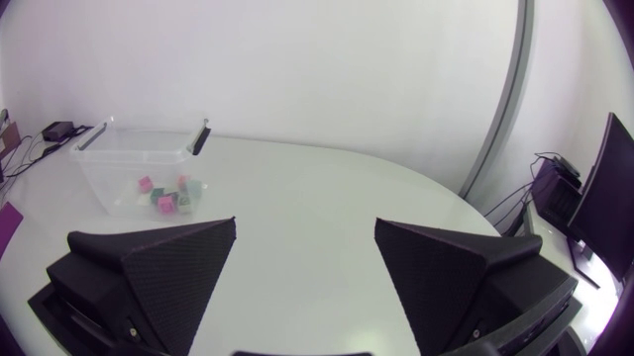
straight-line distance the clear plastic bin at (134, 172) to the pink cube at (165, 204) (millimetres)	94
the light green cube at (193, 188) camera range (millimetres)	391
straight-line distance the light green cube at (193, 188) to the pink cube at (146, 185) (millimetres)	96
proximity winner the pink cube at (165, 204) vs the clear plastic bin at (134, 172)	clear plastic bin
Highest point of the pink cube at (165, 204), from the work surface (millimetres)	64
